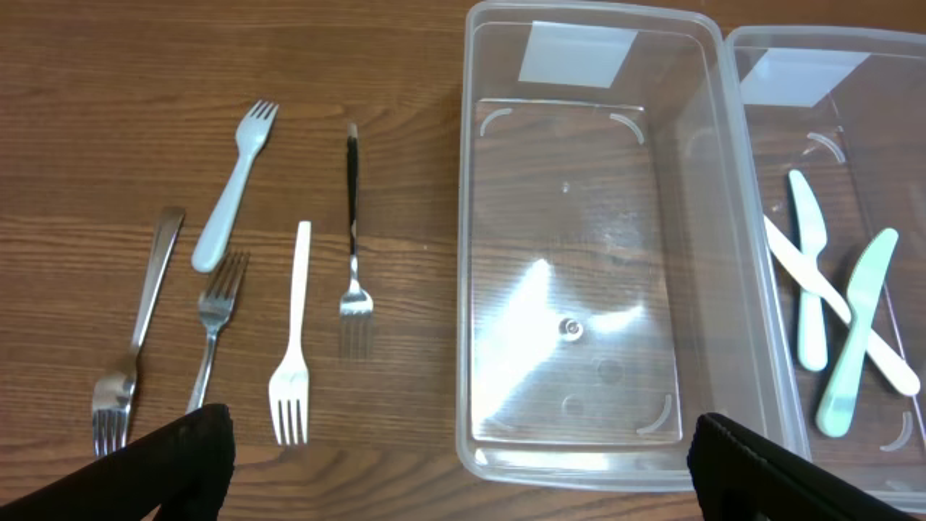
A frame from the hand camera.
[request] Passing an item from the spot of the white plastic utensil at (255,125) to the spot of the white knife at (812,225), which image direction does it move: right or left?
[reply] right
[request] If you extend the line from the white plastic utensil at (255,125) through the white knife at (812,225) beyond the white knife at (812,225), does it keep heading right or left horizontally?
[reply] right
